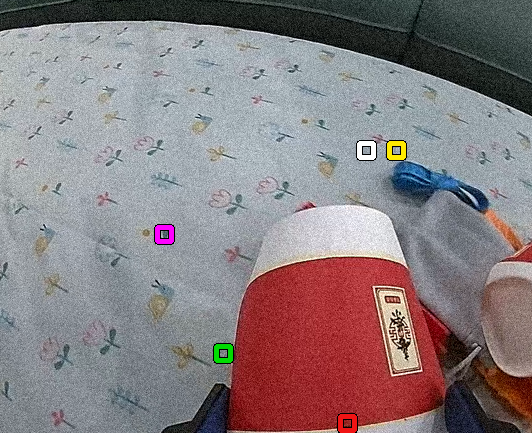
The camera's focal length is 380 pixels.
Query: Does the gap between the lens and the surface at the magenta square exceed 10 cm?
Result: yes
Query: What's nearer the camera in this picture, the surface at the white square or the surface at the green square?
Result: the surface at the green square
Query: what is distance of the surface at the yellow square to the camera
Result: 26.4 cm
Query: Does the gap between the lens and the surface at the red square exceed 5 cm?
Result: yes
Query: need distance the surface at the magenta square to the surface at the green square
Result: 8.0 cm
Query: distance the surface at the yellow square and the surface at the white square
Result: 2.3 cm
